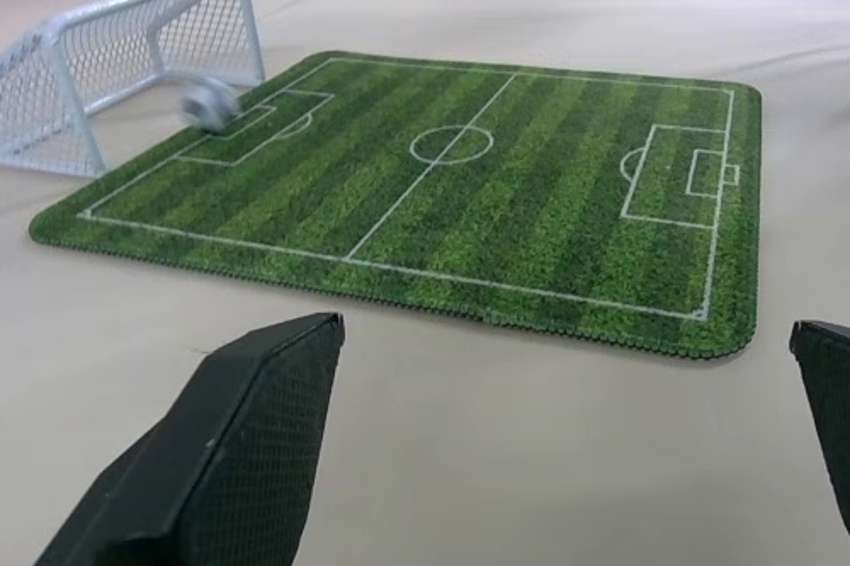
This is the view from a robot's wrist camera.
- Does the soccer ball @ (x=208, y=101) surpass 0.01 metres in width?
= yes
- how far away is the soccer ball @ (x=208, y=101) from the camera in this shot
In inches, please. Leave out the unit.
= 11.0
